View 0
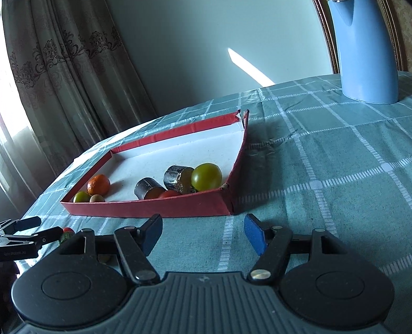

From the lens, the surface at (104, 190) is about 305 mm away.
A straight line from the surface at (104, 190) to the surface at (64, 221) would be 112 mm long.
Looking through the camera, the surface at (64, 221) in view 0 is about 291 mm away.
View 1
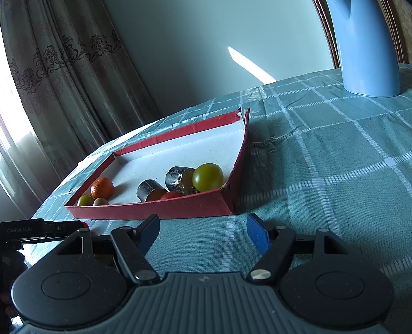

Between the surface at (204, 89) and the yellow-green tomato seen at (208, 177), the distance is 1076 mm.
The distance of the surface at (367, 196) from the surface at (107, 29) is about 1611 mm.
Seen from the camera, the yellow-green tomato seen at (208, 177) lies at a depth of 203 mm.
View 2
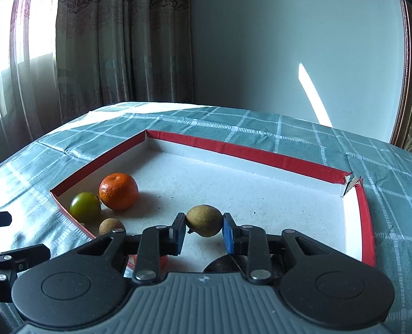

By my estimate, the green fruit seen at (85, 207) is 165 mm from the camera.
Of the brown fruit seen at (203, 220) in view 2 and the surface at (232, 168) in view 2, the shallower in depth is the brown fruit seen at (203, 220) in view 2.
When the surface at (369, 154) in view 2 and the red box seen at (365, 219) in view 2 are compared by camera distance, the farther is the surface at (369, 154) in view 2.
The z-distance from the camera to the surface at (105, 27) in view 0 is 996 mm.
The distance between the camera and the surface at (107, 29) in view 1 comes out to 1025 mm.
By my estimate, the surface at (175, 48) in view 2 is 1044 mm from the camera.
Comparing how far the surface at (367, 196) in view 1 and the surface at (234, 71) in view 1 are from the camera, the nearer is the surface at (367, 196) in view 1.
